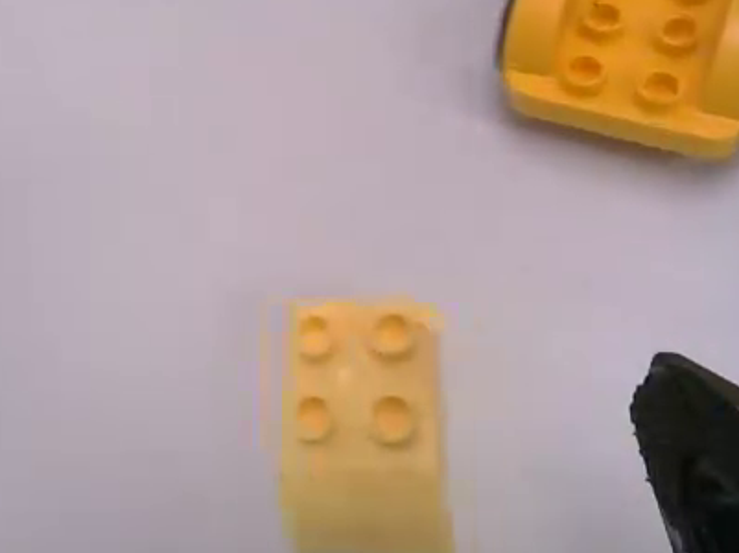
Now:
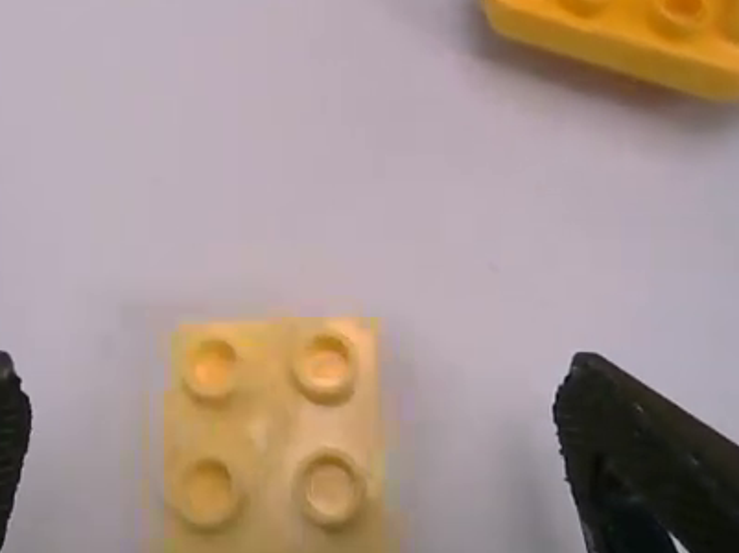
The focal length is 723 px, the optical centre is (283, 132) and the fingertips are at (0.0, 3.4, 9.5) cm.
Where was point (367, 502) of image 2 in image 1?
[418, 429]
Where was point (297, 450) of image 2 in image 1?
[371, 393]
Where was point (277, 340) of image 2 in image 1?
[357, 317]
